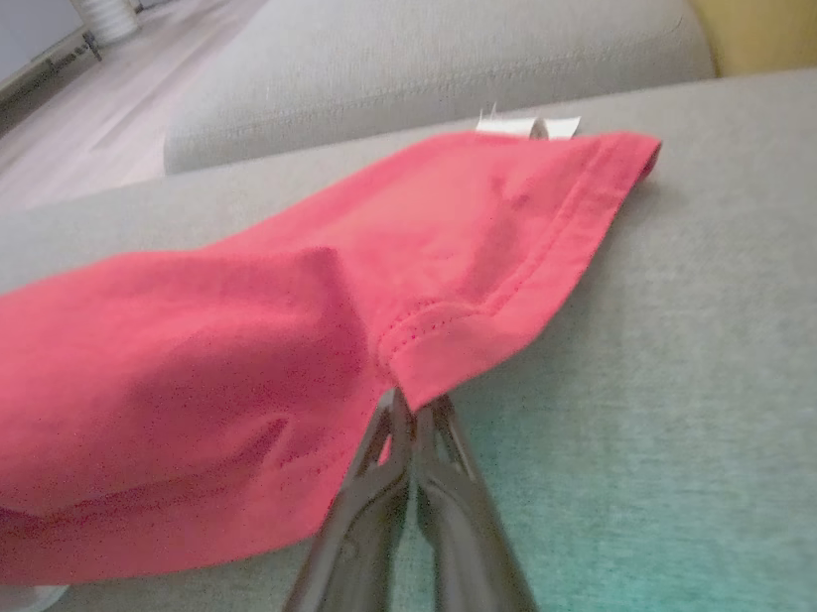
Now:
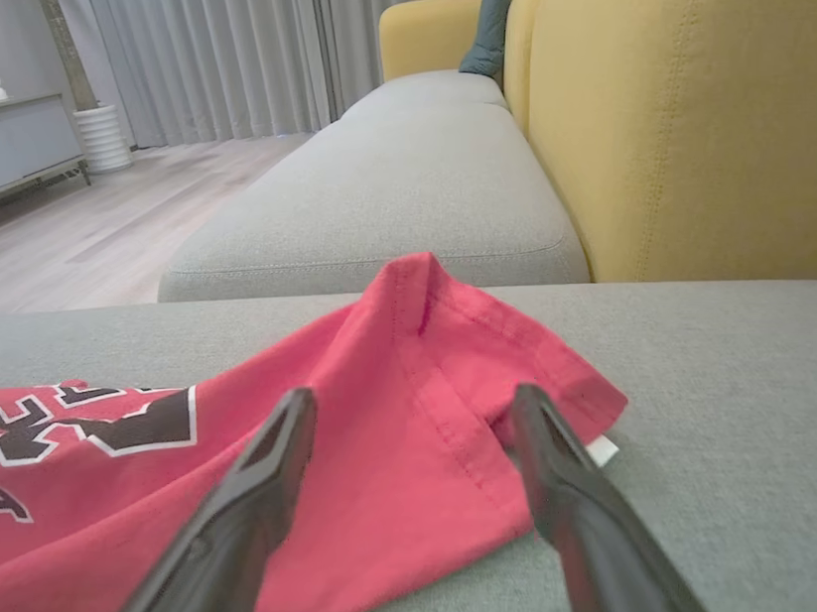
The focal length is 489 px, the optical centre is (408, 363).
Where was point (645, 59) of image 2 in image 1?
out of view
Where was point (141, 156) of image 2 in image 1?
[148, 17]
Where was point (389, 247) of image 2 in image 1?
[436, 64]
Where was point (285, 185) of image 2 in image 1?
[294, 4]
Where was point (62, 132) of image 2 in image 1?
[57, 2]
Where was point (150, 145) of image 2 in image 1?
[155, 2]
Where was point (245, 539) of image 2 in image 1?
on the gripper
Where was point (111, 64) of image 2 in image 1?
out of view
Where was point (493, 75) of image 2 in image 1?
out of view
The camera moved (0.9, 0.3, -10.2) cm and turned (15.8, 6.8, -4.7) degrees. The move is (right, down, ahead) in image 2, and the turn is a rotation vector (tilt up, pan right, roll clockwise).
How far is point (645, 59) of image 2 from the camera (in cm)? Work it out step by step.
Match in image 1: out of view, so can't triangulate
Depth by eye ≈ 43.7 cm
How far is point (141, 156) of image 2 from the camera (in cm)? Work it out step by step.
Match in image 1: (148, 17)
Lens distortion: too large to triangulate
Depth by eye ≈ 347.6 cm
